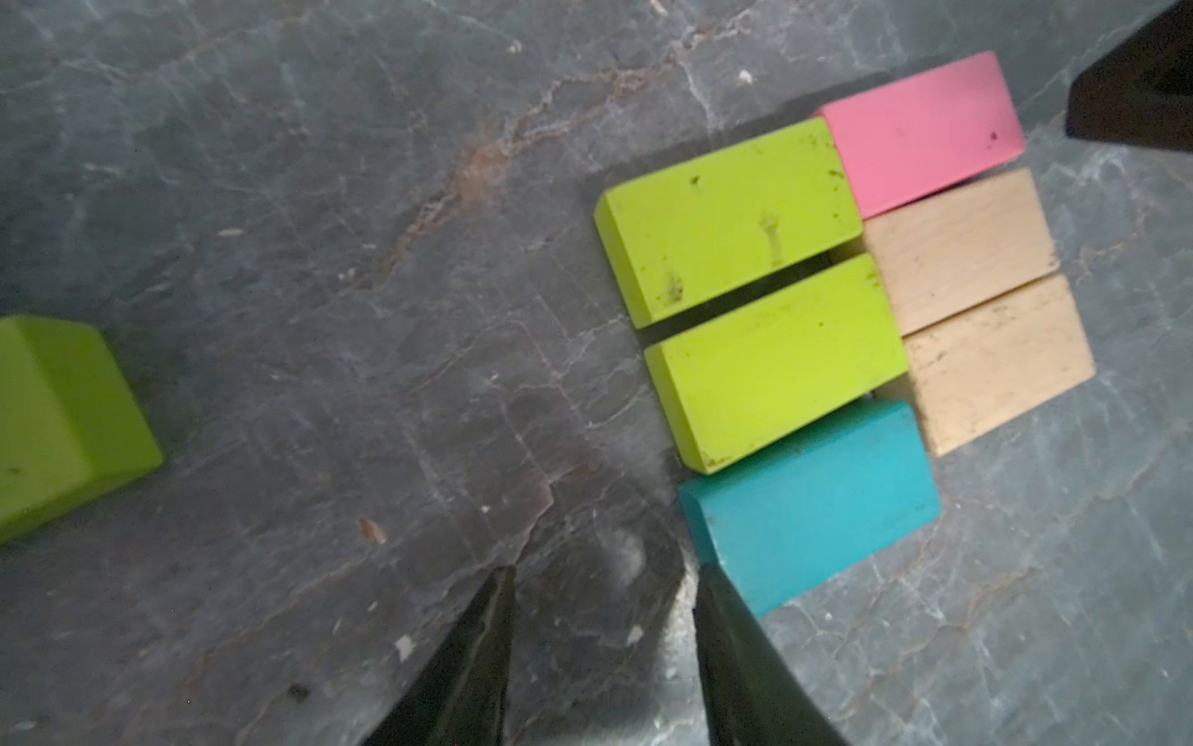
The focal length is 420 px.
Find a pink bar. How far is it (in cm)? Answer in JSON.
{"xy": [923, 129], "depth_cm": 11.0}
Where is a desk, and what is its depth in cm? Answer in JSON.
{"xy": [324, 258], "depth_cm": 9.2}
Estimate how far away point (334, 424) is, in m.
0.091
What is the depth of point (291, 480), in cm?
8.9
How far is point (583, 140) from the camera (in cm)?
10.6
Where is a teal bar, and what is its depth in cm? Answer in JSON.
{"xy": [813, 504], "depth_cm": 9.7}
